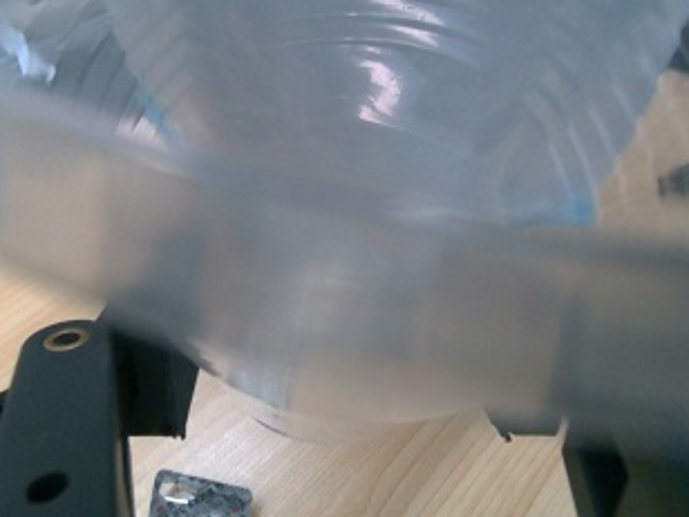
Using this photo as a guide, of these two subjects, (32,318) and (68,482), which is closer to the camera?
(68,482)

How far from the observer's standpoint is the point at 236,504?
26.8 cm

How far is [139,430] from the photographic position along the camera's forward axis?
78 mm

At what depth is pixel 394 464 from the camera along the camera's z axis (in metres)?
0.307

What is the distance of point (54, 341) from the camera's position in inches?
2.78

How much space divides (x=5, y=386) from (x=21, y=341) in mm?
33

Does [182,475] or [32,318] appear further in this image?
[32,318]

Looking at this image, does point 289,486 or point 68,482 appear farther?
point 289,486

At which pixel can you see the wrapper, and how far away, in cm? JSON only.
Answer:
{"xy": [204, 504], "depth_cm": 26.6}

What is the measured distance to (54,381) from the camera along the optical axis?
0.061 metres

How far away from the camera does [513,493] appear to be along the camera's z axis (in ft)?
1.003

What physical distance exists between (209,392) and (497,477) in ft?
0.628

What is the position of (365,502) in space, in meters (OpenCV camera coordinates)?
(0.012, 0.148, 0.294)

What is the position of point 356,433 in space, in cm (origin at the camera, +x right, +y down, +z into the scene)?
(0.7, 11.3, 31.6)

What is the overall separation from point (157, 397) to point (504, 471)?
29.0 centimetres

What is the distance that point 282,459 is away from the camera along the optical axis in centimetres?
30.2

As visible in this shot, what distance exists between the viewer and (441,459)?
1.023ft

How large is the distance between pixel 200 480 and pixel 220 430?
4.1cm

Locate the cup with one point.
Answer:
(359, 195)
